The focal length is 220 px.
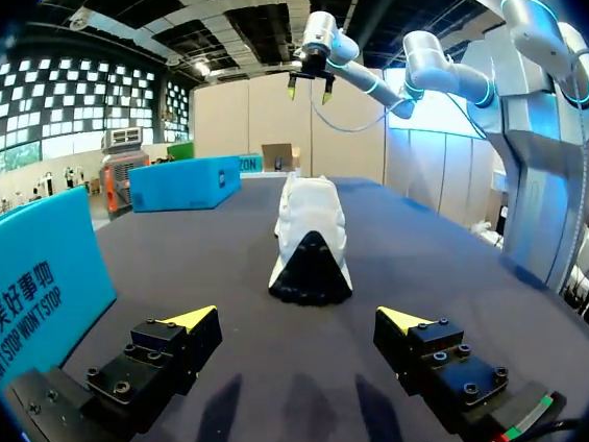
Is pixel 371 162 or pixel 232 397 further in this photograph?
pixel 371 162

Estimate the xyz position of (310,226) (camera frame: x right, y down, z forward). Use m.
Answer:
(0.014, 0.005, 0.197)

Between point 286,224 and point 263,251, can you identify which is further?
point 263,251

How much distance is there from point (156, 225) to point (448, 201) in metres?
2.869

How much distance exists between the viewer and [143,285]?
232 millimetres

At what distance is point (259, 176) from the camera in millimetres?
1795

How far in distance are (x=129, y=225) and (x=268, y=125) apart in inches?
87.15

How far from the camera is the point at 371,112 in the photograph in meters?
2.085

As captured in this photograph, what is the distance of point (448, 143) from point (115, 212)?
445.0 cm

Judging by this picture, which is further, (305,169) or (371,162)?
(305,169)

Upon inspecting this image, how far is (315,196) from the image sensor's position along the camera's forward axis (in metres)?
0.199

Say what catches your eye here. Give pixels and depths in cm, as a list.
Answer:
- shoe (305, 234): 19.8 cm

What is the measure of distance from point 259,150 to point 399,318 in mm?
2605

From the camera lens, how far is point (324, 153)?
2.365 m

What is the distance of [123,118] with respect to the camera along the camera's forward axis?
434.4cm

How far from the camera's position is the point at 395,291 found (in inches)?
9.01

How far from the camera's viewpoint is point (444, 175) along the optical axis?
2.144 metres

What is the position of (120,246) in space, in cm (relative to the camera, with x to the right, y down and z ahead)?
(-34.9, 4.8, 33.8)
